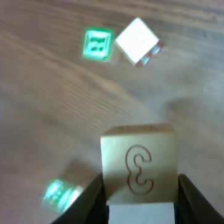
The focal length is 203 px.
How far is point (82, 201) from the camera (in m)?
0.066
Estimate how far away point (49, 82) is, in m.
0.240
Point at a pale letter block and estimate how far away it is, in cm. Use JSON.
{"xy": [138, 164], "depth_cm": 8.4}
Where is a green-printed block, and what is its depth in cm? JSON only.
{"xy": [98, 45], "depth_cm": 18.9}
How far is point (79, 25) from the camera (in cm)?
22.5
